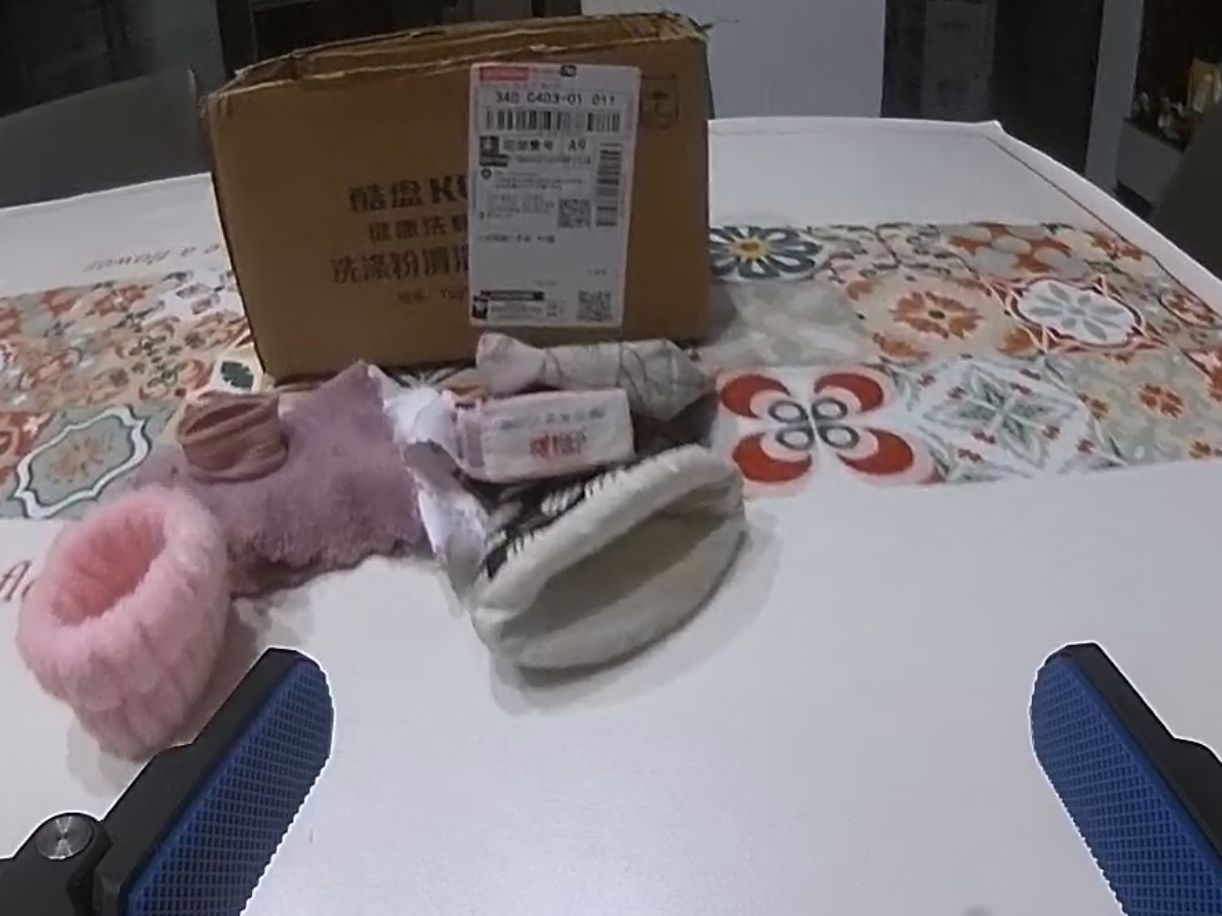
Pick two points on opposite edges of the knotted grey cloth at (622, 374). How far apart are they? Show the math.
Actual span ≈ 9.3 cm
Opposite edges: (477, 352), (708, 387)
Apparent span = sqrt((708 - 477)^2 + (387 - 352)^2) = 234 px
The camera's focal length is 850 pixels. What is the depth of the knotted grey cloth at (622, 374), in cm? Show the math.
Depth = focal length * actual span / apparent span = 850 * 9.3 / 234 = 33.8 cm
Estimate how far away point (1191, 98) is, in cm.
213.6
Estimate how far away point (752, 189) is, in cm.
63.1
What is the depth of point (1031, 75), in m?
3.08
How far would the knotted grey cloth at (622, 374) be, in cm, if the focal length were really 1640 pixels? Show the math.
Depth = focal length * actual span / apparent span = 1640 * 9.3 / 234 = 65.2 cm
